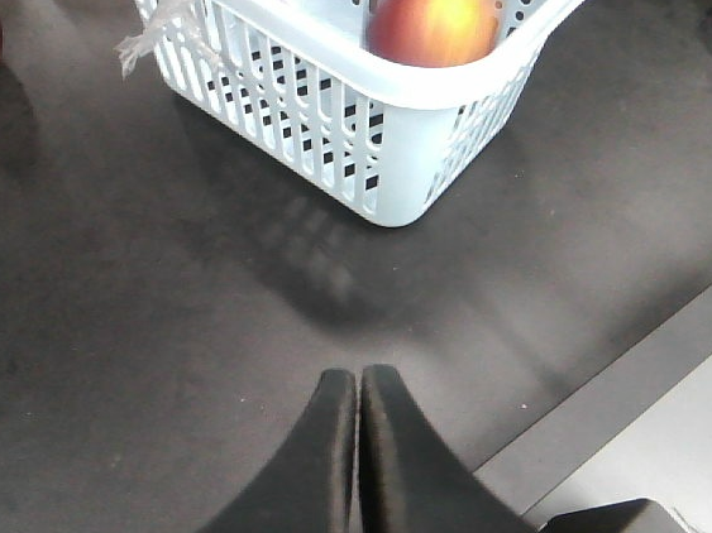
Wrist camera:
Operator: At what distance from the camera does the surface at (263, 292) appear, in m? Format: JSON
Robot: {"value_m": 0.377}
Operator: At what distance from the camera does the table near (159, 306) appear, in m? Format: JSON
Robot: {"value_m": 0.368}
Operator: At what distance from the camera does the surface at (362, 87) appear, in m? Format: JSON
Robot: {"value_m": 0.278}
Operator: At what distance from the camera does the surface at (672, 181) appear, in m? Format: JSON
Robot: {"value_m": 0.439}
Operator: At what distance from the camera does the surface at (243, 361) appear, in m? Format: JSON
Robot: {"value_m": 0.354}
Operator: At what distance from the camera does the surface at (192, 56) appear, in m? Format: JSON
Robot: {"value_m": 0.374}
